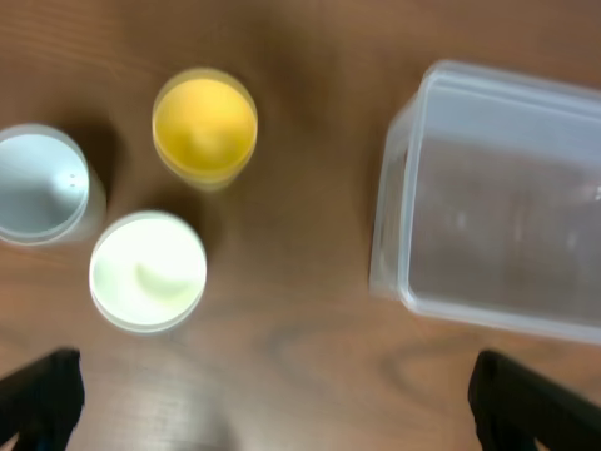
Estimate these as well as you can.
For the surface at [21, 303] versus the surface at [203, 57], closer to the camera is the surface at [21, 303].
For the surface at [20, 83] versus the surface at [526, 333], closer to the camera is the surface at [20, 83].
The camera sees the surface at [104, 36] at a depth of 36 centimetres.
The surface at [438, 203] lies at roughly 40 centimetres from the camera.
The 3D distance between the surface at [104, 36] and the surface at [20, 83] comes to 9 centimetres.
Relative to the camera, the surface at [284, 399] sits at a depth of 36 centimetres.
